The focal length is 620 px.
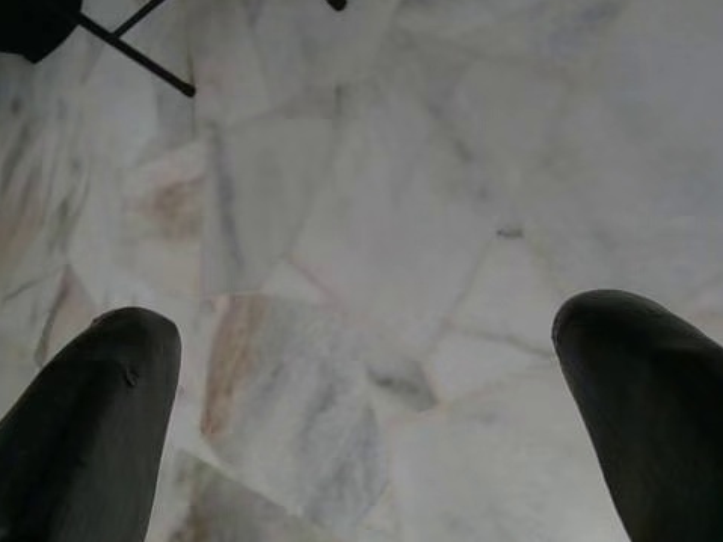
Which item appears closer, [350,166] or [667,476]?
[667,476]

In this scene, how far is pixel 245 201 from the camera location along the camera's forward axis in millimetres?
1074

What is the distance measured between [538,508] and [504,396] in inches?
4.88

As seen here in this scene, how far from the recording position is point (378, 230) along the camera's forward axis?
2.849 ft

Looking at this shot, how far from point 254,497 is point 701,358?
0.955 m

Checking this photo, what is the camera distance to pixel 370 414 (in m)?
0.828

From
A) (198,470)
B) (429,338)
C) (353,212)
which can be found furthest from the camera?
(198,470)

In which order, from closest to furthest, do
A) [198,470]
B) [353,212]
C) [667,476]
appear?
[667,476], [353,212], [198,470]

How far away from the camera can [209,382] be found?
1.062 meters

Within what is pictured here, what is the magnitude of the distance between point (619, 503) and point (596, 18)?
770mm

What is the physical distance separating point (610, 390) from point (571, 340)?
14mm

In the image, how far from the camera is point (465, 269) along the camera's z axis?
2.530 ft

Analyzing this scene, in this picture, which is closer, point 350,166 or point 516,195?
point 516,195

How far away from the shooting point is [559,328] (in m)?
0.103

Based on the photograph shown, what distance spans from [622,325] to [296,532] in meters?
0.879

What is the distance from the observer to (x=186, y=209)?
119.8 centimetres

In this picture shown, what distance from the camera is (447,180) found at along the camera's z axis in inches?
31.97

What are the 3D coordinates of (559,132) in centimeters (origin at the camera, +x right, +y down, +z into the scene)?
(22.9, -16.2, 73.0)

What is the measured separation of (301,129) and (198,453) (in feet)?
1.901

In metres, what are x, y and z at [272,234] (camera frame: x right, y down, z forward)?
(-0.148, -0.060, 1.013)

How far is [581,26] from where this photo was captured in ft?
2.447

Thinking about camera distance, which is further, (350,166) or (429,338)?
(350,166)

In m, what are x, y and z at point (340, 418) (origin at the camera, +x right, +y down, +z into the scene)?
(-0.031, 0.208, 0.859)
